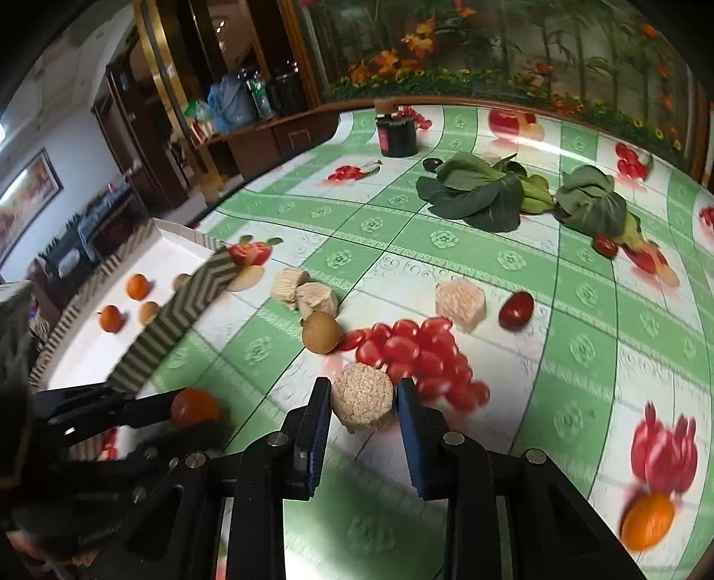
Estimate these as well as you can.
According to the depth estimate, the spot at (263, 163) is 51.8 inches from the camera.
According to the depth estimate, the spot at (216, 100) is 40.3 inches from the camera.
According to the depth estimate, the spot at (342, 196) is 11.6 inches from the camera.
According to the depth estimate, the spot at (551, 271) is 6.8 inches from the camera.
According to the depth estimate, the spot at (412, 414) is 3.6 inches from the camera.
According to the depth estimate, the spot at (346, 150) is 16.4 inches from the camera.
